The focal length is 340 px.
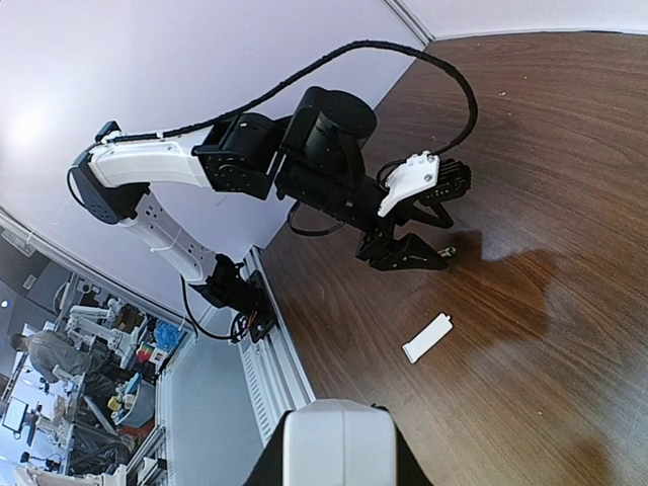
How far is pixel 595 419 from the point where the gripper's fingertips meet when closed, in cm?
25.0

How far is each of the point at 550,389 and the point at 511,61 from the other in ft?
1.717

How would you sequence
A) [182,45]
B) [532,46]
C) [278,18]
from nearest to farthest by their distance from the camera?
[532,46] < [182,45] < [278,18]

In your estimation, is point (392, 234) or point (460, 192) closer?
point (460, 192)

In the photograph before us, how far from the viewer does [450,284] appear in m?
0.381

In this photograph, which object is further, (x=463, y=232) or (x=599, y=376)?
(x=463, y=232)

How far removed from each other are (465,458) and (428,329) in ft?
0.497

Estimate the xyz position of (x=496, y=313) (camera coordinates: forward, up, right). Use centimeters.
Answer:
(31.7, -7.4, 17.1)

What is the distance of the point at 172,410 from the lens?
2.501 feet

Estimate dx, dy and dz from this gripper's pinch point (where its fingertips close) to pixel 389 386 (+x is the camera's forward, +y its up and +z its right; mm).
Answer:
(275, -113, 68)

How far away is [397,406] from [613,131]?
404mm

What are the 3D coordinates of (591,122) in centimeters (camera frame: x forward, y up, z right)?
(31.7, 14.5, 32.1)

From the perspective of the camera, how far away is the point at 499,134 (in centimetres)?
43.1

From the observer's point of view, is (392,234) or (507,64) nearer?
(392,234)

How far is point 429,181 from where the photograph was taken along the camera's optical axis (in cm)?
29.3

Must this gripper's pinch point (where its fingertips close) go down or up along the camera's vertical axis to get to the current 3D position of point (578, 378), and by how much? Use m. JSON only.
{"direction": "down", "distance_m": 0.061}

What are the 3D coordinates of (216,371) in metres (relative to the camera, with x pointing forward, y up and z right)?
(0.690, -0.286, -0.247)

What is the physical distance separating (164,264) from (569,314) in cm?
83.8

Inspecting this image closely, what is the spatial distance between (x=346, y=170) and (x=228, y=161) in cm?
11.3

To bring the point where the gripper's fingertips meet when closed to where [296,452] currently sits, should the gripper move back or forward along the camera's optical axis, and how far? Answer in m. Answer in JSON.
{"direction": "back", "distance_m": 0.029}

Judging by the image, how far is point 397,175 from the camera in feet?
1.115

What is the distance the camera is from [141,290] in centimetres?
80.0

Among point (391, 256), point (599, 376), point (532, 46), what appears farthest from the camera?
point (532, 46)

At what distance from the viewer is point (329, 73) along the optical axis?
759 mm

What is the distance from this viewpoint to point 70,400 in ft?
8.264

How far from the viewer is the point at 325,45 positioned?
740 mm

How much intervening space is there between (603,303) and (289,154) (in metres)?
0.324
